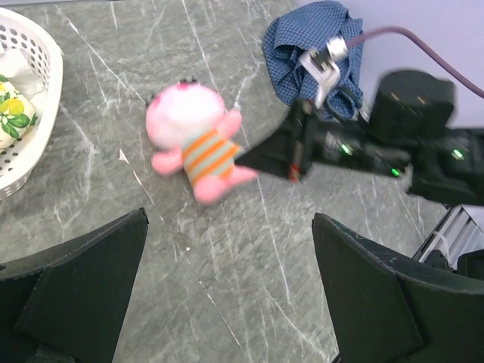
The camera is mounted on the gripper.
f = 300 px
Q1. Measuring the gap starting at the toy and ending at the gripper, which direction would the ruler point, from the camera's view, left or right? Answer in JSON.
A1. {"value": "right"}

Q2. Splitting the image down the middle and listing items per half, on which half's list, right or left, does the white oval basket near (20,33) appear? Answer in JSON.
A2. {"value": "left"}

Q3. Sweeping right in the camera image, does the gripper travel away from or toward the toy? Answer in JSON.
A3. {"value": "away from"}

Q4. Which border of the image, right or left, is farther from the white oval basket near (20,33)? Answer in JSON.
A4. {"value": "right"}

